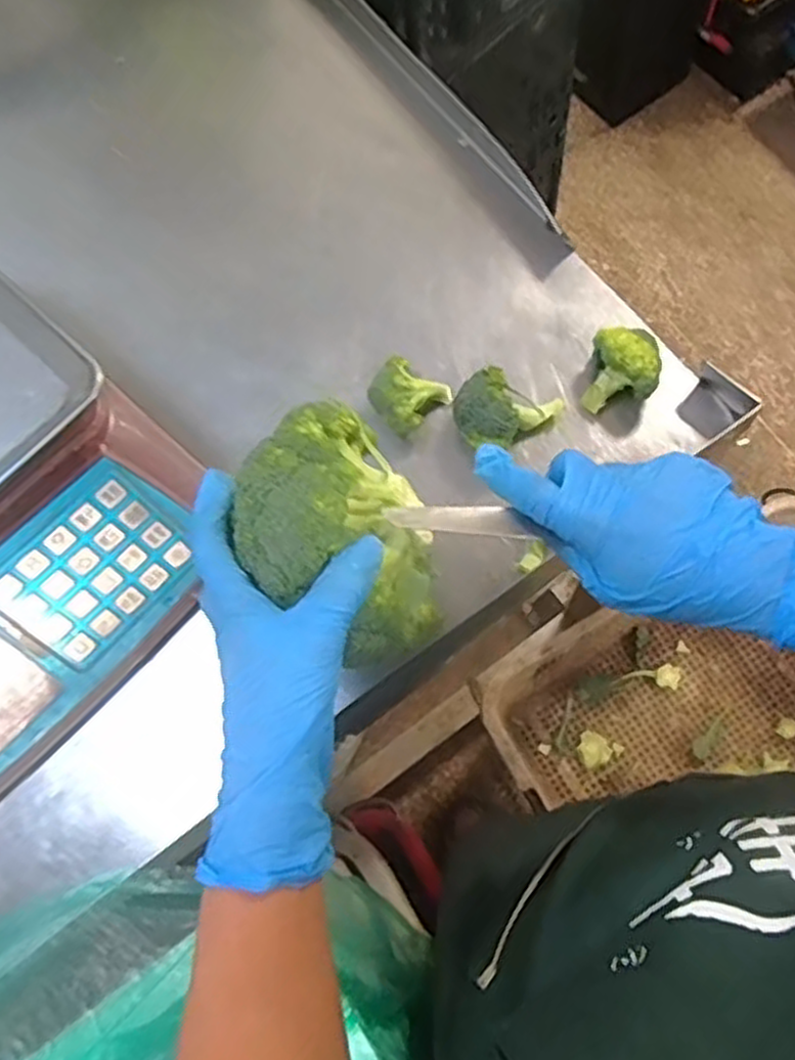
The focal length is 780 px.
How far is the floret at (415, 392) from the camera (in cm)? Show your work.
Edges: (385, 361), (431, 412)
Actual span ~ 5.3 cm
Apparent span = sqrt((431 - 385)**2 + (412 - 361)**2) = 69 px
Distance from the camera = focal length * actual span / apparent span = 780 * 5.3 / 69 = 59.9 cm
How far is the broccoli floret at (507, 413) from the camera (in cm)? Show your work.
Edges: (451, 408), (563, 408)
Actual span ~ 8.3 cm
Apparent span = 563 - 451 = 112 px
Distance from the camera = focal length * actual span / apparent span = 780 * 8.3 / 112 = 57.8 cm
